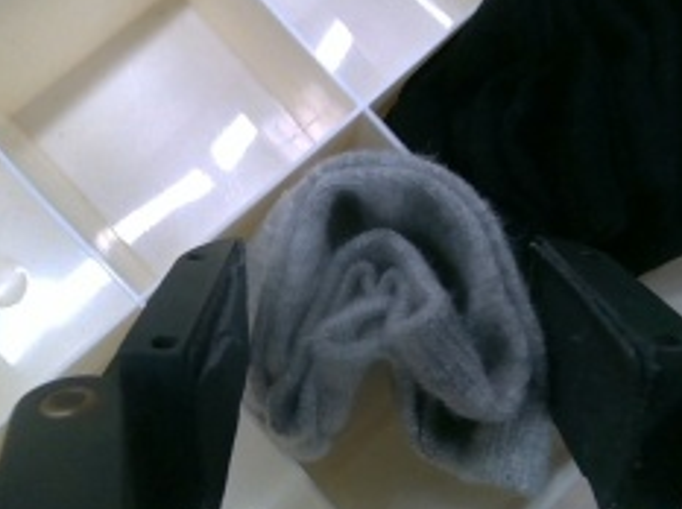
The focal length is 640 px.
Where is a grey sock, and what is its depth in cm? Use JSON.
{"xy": [384, 282], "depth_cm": 8.7}
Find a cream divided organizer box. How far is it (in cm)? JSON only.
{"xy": [36, 77], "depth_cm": 15.5}
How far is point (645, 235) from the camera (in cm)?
11.0
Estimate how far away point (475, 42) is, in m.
0.124
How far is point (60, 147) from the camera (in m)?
0.163
